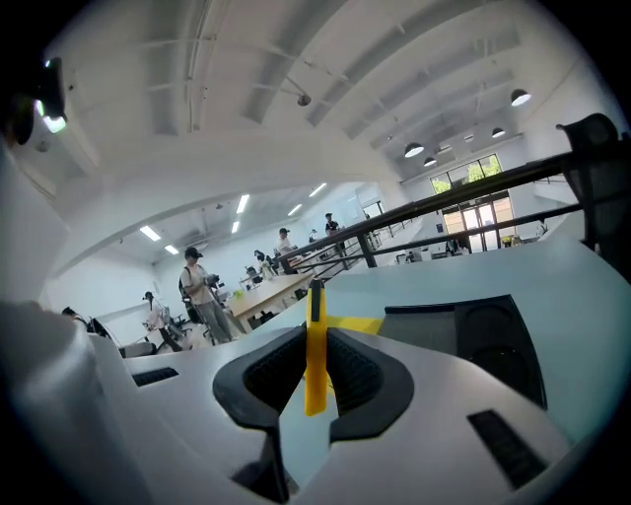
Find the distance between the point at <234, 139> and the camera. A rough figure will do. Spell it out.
One hundred ninety-four centimetres.

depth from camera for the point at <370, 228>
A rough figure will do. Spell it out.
Ninety-seven centimetres.

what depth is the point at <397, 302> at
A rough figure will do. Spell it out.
Forty-three centimetres.

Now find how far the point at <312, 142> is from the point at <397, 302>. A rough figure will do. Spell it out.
Three hundred seventy-nine centimetres.

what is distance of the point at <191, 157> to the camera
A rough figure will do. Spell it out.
One hundred fifty-four centimetres.

